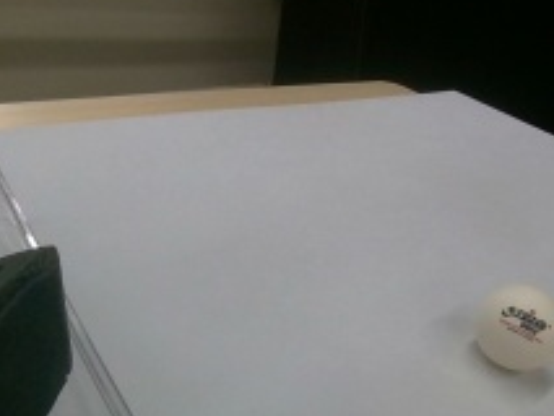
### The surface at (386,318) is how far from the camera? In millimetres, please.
285 mm

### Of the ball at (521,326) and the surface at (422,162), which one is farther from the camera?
the surface at (422,162)

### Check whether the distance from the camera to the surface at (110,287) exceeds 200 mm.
yes

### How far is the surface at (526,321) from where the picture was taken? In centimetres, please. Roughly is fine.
24 cm

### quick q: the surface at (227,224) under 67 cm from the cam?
yes

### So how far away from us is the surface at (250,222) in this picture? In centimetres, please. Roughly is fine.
34 cm

